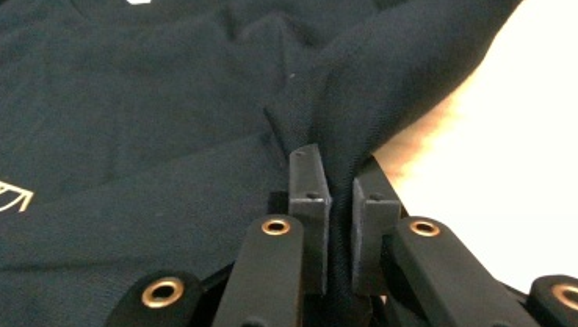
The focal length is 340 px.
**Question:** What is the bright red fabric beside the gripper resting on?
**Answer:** The fabric is dark, not red; it's on a light surface.

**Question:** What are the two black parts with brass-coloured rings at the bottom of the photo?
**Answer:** They are the fingers of a gripper.

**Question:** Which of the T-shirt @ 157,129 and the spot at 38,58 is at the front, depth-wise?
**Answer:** the T-shirt @ 157,129

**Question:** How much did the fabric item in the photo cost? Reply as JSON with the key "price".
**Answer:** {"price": "can't tell from the photo"}

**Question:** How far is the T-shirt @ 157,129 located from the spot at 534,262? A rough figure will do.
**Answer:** 16 cm

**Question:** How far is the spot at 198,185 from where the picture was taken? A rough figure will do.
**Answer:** 13 cm

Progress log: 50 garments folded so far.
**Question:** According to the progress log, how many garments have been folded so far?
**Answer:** 50 garments

